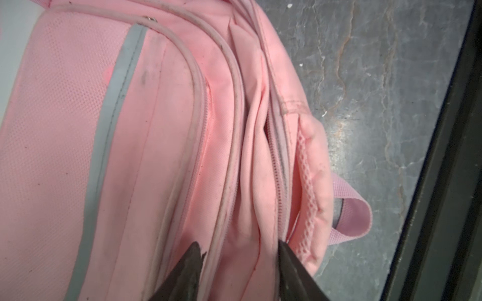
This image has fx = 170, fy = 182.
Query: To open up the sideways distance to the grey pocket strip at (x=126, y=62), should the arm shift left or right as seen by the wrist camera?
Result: right
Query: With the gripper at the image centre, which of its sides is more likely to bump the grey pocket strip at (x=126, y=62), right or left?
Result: left
